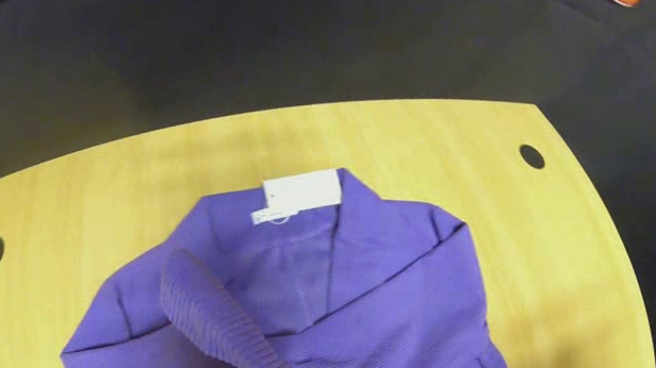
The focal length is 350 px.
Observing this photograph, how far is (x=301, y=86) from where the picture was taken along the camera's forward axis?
471mm

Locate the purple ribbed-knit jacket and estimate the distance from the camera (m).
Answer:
(358, 313), 0.339 m

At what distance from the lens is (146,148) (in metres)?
0.468

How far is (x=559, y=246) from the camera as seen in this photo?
1.435 ft

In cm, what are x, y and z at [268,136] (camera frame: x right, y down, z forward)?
(-8.5, -8.2, 49.7)

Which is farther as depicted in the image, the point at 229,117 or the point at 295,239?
the point at 229,117

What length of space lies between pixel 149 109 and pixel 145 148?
85mm

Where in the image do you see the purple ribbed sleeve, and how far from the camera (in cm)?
(220, 323), 14.3 cm

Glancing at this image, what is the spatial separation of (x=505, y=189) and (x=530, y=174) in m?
0.086

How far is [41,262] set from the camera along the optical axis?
0.337 meters

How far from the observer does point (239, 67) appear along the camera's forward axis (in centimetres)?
39.2

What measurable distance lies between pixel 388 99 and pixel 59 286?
59.7 centimetres

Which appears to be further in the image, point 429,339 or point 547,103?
point 547,103

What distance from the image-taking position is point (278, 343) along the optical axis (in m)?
0.311

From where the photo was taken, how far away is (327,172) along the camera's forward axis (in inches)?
17.19

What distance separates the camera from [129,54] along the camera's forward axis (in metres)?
0.305

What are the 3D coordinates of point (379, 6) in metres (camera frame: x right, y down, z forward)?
(0.062, -0.230, 0.334)

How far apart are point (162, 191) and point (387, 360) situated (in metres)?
0.370
